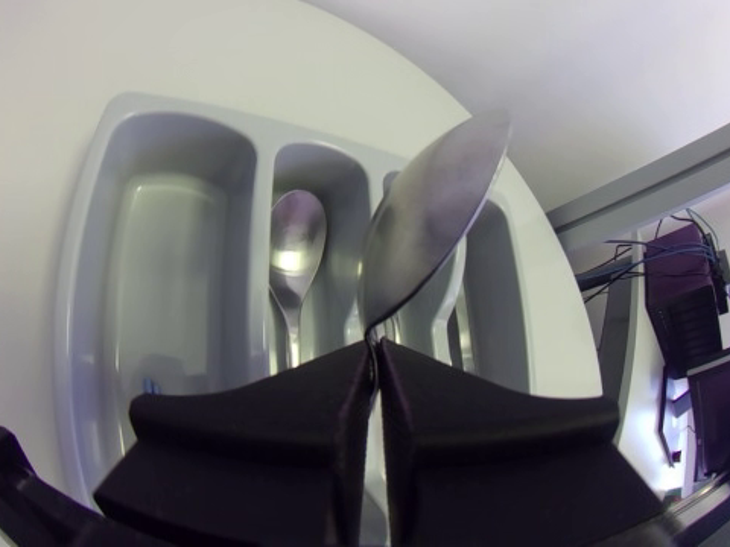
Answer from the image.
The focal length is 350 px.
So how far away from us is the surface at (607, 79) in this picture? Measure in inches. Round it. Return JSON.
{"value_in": 16}
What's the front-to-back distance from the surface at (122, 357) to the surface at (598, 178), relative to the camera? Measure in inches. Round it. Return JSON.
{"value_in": 22}
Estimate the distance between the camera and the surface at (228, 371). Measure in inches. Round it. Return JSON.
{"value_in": 6}
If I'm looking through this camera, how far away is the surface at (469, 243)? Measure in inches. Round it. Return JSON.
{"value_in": 11}
